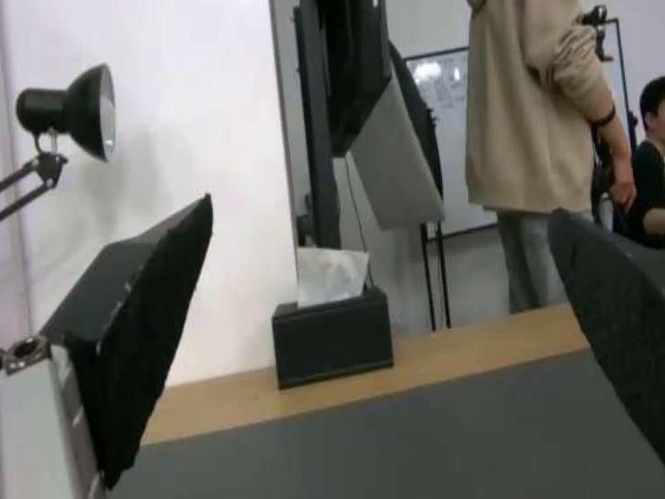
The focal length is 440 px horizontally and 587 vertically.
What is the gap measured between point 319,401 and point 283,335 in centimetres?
10.6

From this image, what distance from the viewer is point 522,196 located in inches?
52.63

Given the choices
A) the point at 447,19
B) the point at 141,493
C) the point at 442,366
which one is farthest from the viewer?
the point at 447,19

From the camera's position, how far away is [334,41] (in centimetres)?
105.1

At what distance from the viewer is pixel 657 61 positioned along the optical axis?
9.866ft

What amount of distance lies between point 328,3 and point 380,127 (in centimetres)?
93.1

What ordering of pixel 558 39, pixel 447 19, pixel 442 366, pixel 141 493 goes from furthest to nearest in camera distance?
pixel 447 19 > pixel 558 39 > pixel 442 366 > pixel 141 493

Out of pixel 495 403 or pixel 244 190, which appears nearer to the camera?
pixel 495 403

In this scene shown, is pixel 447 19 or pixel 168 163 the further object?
pixel 447 19

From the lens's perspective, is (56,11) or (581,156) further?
(581,156)

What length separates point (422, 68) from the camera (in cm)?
293.0

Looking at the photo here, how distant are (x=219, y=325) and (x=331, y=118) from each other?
0.483 m

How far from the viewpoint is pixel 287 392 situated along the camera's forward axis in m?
0.733

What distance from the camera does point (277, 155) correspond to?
37.17 inches

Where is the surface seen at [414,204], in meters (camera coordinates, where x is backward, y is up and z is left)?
(-2.041, 0.162, -0.389)

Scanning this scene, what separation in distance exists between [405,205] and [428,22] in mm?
1512

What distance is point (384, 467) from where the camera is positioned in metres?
0.467

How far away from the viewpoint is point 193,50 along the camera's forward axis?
925 mm

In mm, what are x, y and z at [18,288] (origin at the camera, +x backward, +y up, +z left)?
(-961, -63, 682)

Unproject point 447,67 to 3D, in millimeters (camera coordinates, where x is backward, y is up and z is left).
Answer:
(-2907, 933, -782)

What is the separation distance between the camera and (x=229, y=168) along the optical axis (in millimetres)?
945

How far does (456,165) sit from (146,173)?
94.05 inches

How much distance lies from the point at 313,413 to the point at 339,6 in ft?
2.316
